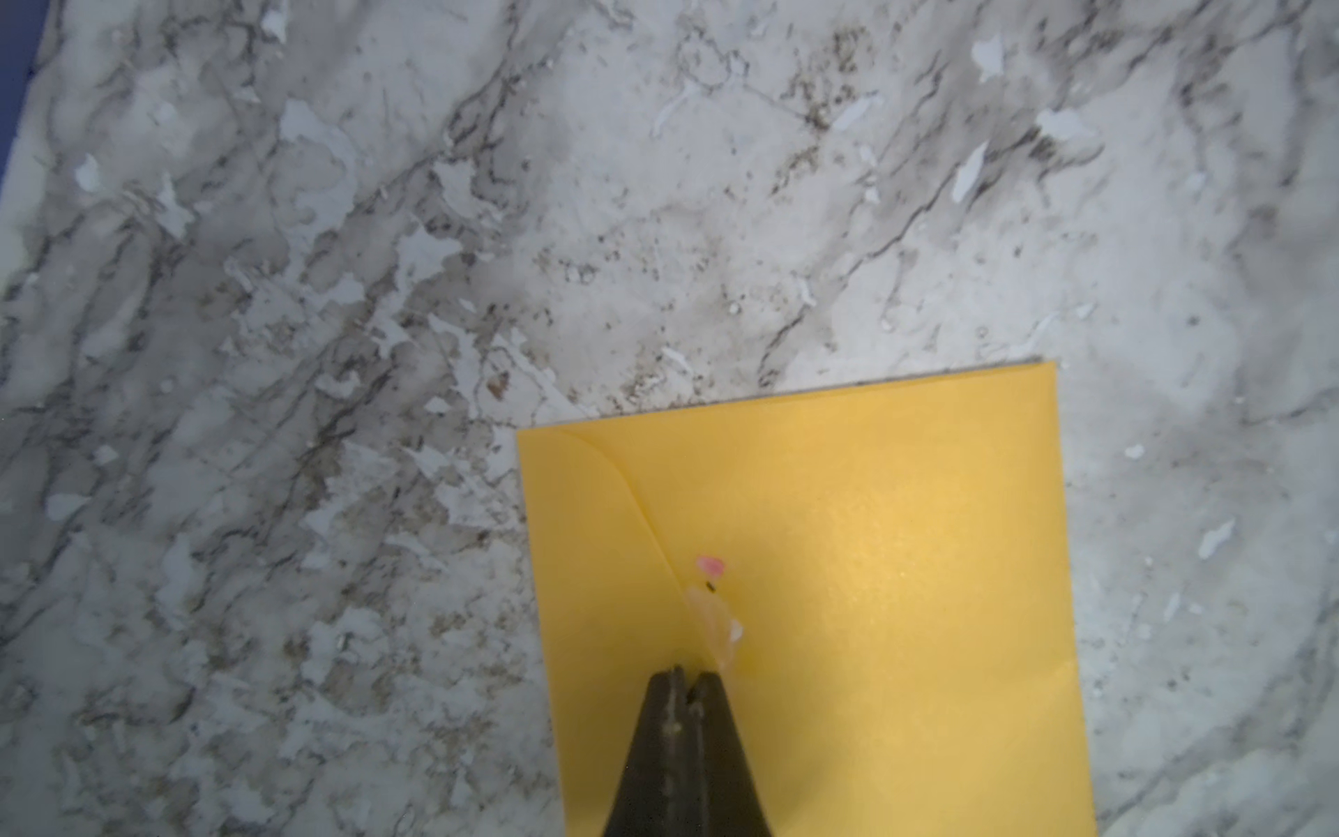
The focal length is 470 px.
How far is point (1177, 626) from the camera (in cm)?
9.6
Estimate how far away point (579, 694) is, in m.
0.10
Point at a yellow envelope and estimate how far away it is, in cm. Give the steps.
Pixel: (870, 544)
Opposite edges: (543, 646), (1072, 599)
Size in pixels = √((1072 - 543)² + (646 - 599)²) = 531 px
Real size ≈ 10.8 cm
Depth = focal length · real size / size in pixels = 470 · 10.8 / 531 = 9.6 cm
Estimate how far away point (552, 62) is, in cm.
9.2
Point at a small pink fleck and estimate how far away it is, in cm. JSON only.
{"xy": [710, 563], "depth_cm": 9.4}
